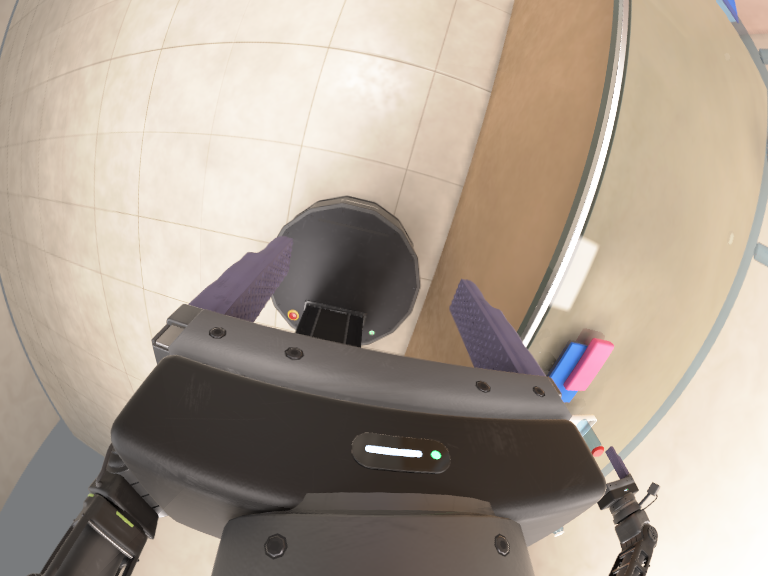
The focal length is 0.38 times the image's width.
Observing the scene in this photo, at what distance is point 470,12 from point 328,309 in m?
1.417

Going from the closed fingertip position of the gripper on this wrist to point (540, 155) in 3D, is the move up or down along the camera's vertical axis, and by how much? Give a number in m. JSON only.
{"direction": "up", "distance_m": 0.319}

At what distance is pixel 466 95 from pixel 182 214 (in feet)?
4.631

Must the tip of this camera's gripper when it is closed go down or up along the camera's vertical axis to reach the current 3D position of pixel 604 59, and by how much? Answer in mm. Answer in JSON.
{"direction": "up", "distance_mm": 461}

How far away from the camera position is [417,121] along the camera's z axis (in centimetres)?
103.4

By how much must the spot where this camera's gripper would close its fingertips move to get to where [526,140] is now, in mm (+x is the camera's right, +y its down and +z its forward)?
(402, -402, 481)

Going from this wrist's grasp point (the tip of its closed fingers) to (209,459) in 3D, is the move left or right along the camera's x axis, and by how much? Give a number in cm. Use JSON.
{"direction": "left", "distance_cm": 2.2}

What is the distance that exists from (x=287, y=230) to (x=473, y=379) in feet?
3.250

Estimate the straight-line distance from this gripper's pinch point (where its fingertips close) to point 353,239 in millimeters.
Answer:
826

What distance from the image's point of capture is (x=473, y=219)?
0.975m

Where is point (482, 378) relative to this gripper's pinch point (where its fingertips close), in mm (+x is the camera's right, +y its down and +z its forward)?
(34, 34, -109)

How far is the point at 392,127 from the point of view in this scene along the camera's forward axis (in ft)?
3.426

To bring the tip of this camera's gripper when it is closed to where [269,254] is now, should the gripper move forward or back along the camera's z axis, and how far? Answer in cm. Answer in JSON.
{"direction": "back", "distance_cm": 4.5}

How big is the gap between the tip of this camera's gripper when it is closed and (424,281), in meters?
1.170

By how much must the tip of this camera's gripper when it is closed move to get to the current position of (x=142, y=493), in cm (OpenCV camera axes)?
(-28.6, 25.6, 1.2)

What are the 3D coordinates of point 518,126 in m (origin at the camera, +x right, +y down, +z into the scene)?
(0.407, -0.489, 0.718)

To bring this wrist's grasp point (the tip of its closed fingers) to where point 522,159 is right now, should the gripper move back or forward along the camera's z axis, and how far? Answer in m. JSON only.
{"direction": "forward", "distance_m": 0.496}

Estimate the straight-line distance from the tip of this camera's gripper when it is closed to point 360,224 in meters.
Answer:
0.813

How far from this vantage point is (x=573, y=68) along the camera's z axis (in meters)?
0.443

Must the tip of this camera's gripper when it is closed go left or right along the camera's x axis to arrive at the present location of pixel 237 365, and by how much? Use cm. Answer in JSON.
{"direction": "left", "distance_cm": 2.7}
